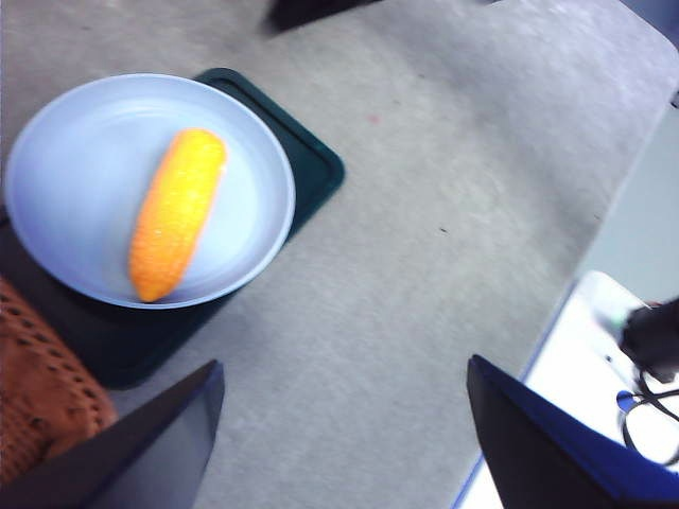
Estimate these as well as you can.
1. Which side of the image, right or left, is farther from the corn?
Right
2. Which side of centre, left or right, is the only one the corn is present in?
Left
